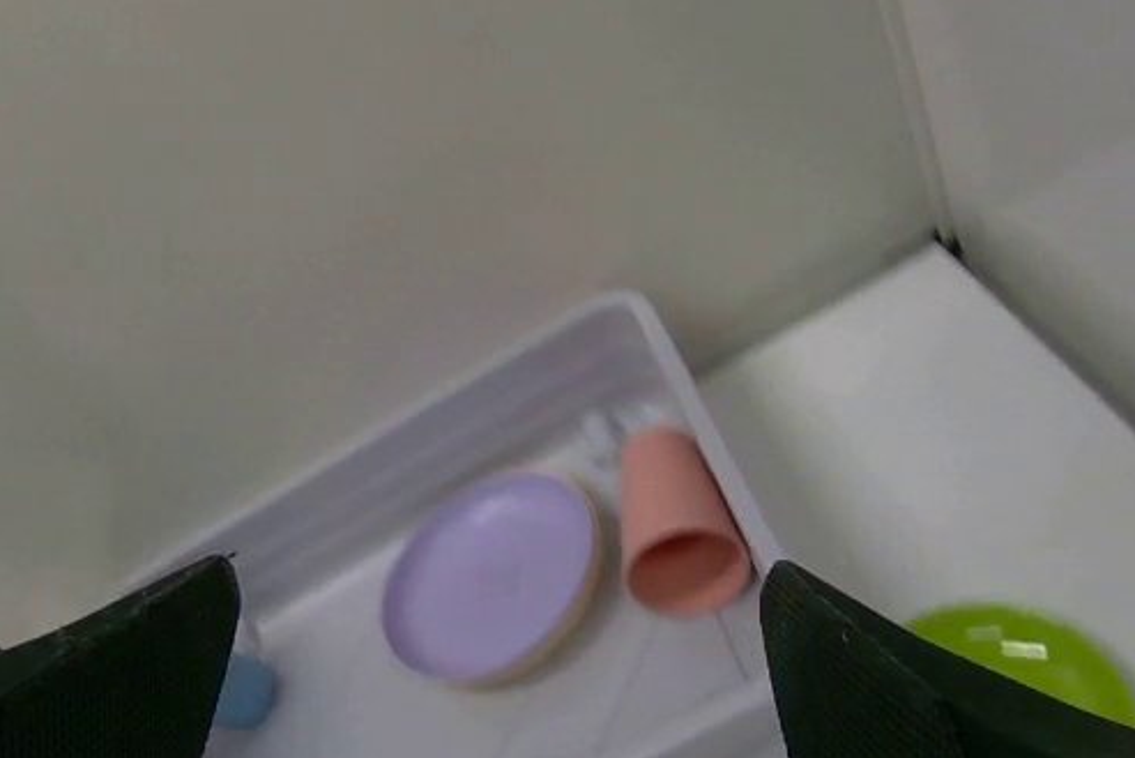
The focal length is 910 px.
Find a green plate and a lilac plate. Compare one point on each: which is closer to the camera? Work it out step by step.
Green plate: pixel (1034, 650), depth: about 51.1 cm
Lilac plate: pixel (493, 577), depth: about 75.0 cm
Compare the depths: 51.1 < 75.0
Answer: green plate
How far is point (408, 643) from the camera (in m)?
0.739
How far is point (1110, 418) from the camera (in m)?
0.578
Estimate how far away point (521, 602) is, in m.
0.719
